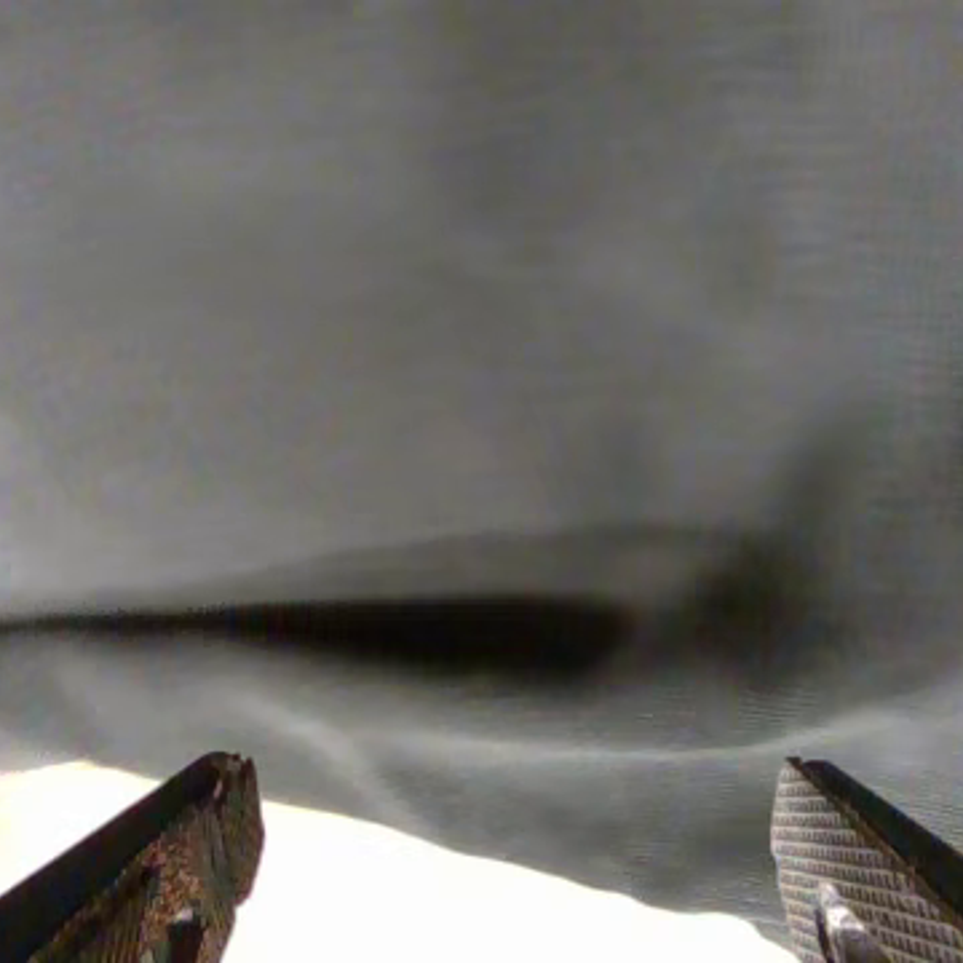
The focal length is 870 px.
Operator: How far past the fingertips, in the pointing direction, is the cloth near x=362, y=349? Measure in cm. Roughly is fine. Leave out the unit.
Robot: 4
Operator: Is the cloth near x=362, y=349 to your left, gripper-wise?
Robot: Yes
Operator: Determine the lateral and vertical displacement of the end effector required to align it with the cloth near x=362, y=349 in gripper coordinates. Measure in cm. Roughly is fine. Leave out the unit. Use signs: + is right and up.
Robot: (-2, 4)
